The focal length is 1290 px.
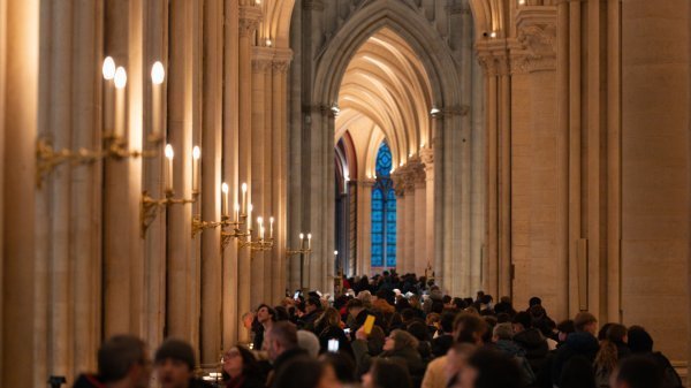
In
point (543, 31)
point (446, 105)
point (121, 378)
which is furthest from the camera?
point (446, 105)

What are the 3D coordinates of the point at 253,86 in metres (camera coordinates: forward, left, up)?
(33.94, 2.41, 2.82)

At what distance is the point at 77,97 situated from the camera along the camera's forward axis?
10.9m

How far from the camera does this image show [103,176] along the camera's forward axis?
1193cm

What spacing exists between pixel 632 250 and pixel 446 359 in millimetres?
6613

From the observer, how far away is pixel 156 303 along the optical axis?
14.8 m

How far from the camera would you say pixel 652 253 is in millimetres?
14609

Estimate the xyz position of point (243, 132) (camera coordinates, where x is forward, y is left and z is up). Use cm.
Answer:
(2511, 198, 119)

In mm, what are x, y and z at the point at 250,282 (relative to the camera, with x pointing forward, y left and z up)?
(27812, 2048, -1911)

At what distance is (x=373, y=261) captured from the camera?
78375 mm

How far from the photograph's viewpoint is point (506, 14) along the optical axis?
3381cm

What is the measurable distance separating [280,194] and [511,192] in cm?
665

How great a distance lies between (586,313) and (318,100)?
34.8 metres

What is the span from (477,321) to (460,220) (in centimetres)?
3871

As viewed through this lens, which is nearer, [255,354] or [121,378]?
[121,378]

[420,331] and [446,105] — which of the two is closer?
[420,331]

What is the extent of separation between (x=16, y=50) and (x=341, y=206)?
2805 inches

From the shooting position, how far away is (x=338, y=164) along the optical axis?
79.4 meters

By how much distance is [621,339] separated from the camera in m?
11.4

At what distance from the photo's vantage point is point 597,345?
36.8 feet

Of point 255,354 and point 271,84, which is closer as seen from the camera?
point 255,354

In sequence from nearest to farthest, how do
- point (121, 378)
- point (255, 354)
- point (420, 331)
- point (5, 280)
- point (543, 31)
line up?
point (121, 378)
point (5, 280)
point (255, 354)
point (420, 331)
point (543, 31)

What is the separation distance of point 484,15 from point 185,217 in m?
20.4
